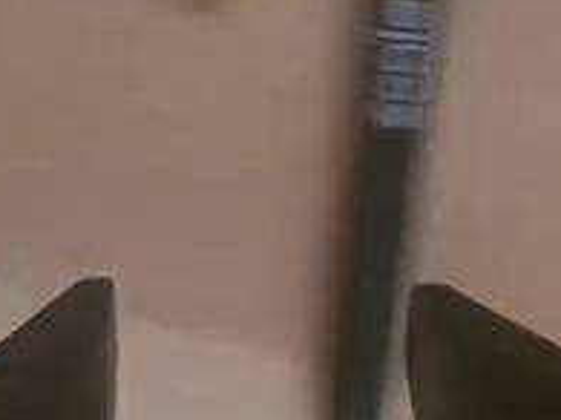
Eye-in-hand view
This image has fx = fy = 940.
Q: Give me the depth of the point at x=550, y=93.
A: 14.7 cm
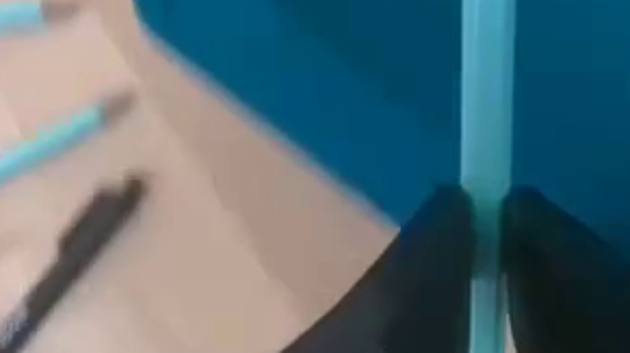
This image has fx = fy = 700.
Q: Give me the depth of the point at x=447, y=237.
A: 8.5 cm
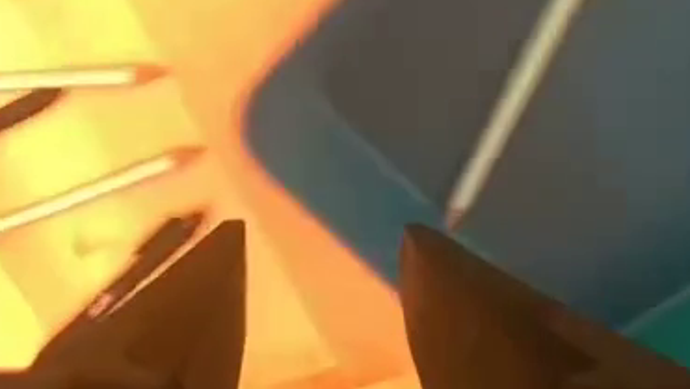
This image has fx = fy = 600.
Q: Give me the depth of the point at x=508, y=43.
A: 22.3 cm
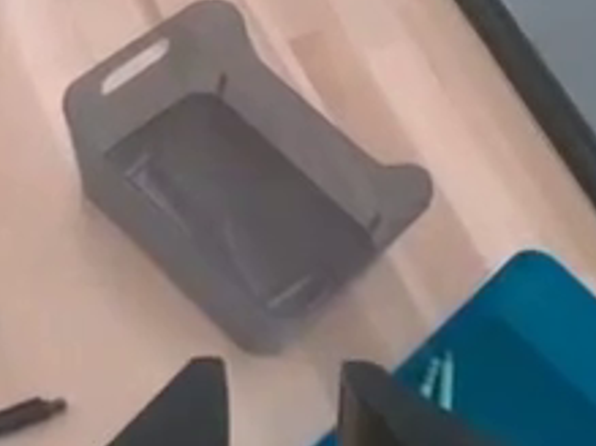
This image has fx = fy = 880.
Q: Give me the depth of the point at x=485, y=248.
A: 61.4 cm
